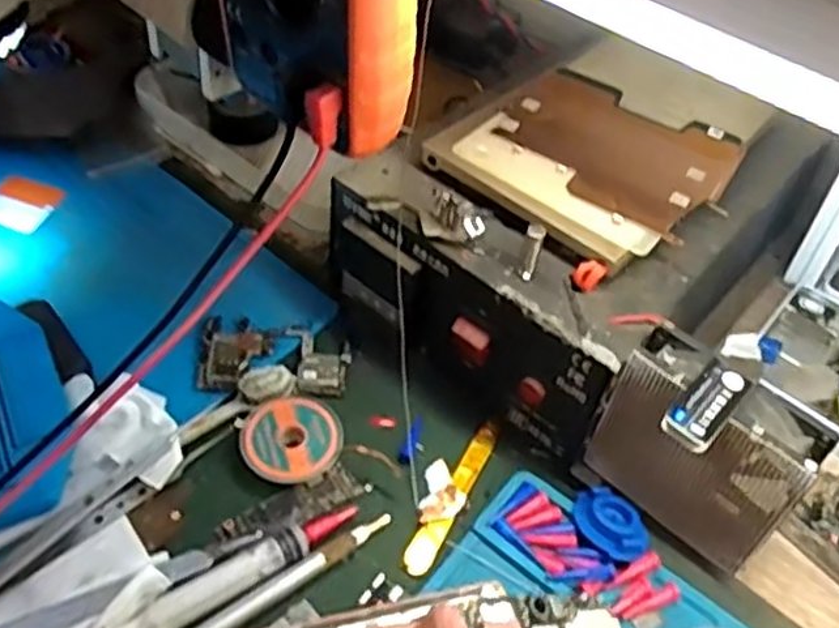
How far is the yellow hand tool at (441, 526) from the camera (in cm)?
37.5
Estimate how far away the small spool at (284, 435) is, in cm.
38.1
